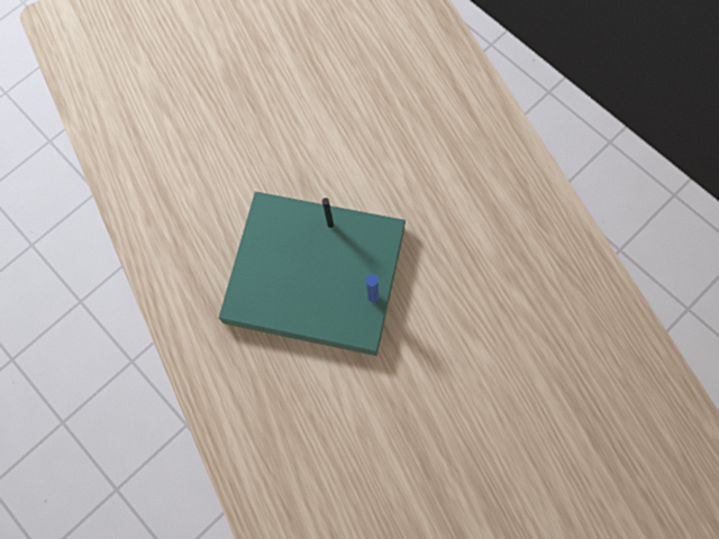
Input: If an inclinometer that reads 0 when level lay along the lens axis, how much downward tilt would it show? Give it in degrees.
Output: 72°.
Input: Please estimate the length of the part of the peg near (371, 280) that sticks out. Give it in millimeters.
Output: 37 mm.
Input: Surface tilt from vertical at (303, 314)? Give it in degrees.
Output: 90°.
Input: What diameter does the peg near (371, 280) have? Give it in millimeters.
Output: 7 mm.
